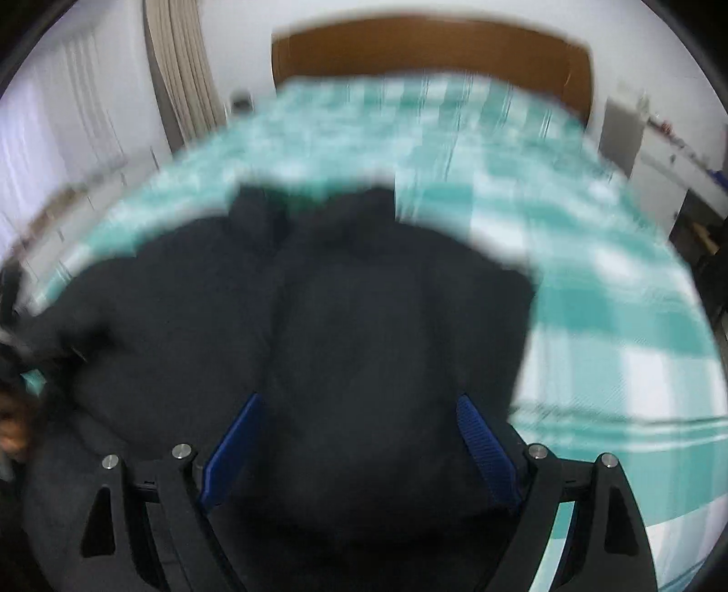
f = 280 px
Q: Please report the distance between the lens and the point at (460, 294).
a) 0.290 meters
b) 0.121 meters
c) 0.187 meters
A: c
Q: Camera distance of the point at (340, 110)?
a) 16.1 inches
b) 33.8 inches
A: b
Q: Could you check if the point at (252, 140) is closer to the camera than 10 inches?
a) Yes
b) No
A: b
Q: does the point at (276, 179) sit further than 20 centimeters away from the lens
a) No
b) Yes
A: b
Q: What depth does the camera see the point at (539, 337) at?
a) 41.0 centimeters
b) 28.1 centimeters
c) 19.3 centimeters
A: c
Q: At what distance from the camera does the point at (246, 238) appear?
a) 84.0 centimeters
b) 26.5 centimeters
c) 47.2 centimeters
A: b
